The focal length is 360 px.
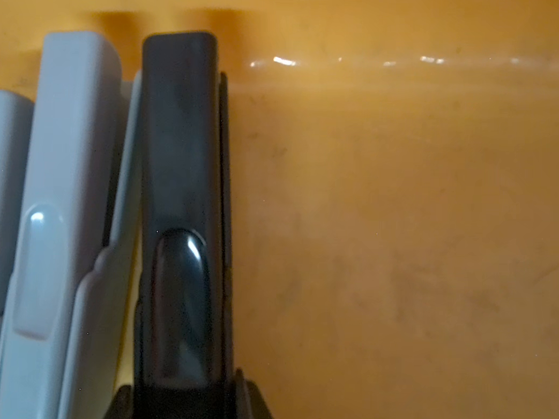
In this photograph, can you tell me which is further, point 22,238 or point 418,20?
point 418,20

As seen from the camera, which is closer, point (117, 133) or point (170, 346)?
point (170, 346)

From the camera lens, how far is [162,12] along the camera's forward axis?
10.8 cm

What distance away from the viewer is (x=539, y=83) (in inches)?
4.90

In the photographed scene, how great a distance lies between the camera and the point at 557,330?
0.392 ft

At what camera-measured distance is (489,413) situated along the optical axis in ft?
0.387

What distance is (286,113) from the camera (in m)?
0.126

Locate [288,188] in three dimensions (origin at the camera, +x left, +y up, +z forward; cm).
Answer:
(-0.1, 0.7, 12.4)

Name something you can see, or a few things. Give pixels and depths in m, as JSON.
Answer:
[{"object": "grey pliers", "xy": [72, 128], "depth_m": 0.092}, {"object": "black pruning pliers", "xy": [180, 144], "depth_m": 0.089}]

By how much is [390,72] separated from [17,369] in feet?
0.460

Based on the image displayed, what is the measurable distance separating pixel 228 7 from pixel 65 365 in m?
0.108

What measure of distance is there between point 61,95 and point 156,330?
6.8cm

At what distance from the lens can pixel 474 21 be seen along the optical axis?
0.114 metres

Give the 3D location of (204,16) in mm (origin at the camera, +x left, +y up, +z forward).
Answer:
(24, 57, 110)

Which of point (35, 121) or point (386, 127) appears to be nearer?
point (35, 121)

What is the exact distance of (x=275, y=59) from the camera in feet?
0.414

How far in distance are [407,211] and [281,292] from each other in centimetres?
4.5

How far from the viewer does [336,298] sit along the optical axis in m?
0.121
